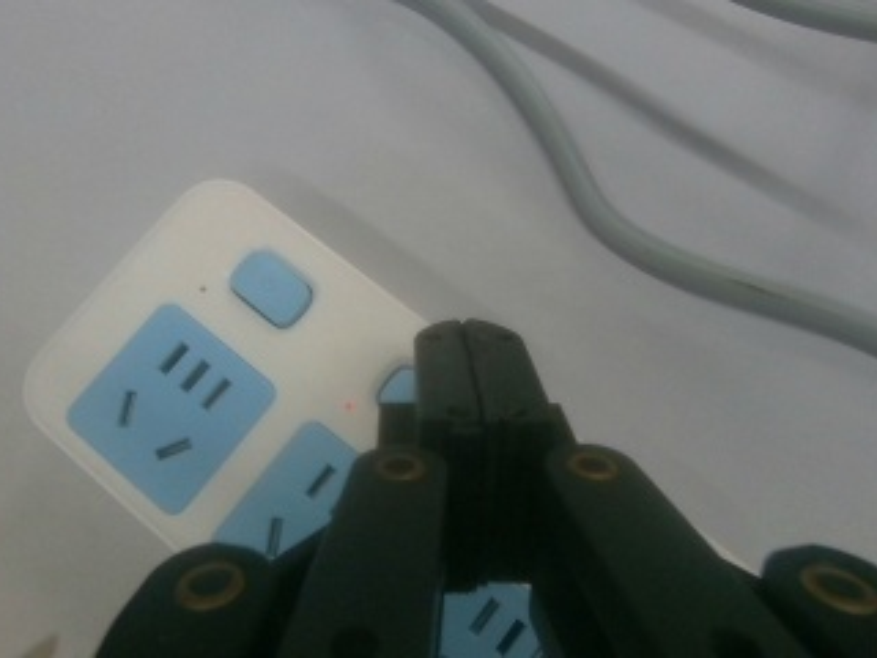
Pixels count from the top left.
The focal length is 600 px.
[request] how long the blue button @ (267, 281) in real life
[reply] 1.8 cm
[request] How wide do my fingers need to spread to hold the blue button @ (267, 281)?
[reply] 1.2 cm
